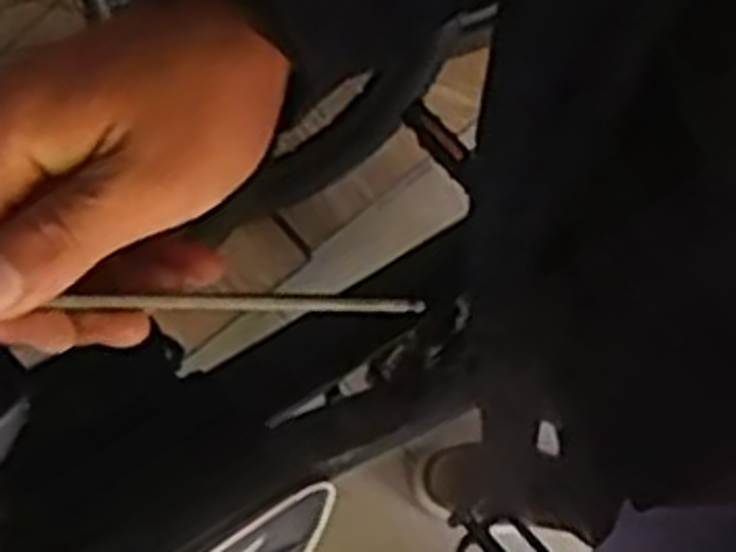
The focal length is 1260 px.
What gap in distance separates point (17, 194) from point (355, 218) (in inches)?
14.10

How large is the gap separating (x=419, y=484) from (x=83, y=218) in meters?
1.09

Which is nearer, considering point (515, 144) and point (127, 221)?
point (127, 221)

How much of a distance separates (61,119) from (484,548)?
98.7cm

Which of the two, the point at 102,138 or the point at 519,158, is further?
the point at 519,158

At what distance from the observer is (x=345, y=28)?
41.8 centimetres

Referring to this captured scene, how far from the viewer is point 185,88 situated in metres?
0.38

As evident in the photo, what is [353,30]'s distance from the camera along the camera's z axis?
0.42m

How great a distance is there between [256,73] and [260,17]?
2.7 cm

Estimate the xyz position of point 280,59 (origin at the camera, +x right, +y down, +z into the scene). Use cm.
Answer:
(-2.8, -6.9, 40.2)

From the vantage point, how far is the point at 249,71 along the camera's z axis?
39.1cm

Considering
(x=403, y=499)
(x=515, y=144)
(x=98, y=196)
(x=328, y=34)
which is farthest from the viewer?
(x=403, y=499)

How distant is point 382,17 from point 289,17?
0.03 meters

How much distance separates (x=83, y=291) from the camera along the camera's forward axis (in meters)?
0.40

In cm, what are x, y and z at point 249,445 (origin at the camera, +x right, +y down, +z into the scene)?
(-6.2, 8.9, 66.6)

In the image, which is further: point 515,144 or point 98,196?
point 515,144

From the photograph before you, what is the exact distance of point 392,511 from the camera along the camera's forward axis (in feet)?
4.92

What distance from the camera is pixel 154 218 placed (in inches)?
15.28

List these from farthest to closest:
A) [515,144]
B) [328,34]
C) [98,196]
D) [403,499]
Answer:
[403,499], [515,144], [328,34], [98,196]

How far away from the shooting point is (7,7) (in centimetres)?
117.6

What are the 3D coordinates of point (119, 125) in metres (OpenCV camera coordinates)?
(-0.074, -0.045, 0.380)

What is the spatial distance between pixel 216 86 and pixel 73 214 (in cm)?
5.8

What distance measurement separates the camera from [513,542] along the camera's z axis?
1294mm
